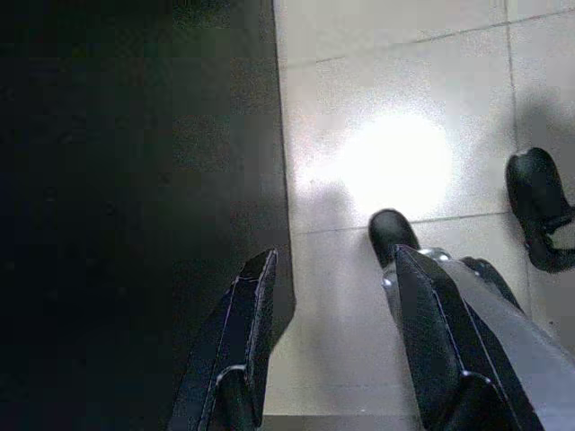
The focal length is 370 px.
Point column 459, row 187 is it farther from camera than point column 465, row 312? Answer yes or no.
yes
Where along the depth axis is point column 191, row 401, counting from the camera in cm? Roughly is fine. Digits only.
7
Is distance camera to point column 237, row 351 smaller than 10cm? Answer yes or no.
yes
Point column 492, row 141 is how far from the camera in cm? Roughly is fine. Digits only.
59
Checking: how far is point column 465, row 312 from point column 459, row 187 in cm? Roughly is fine. Digits only.
58
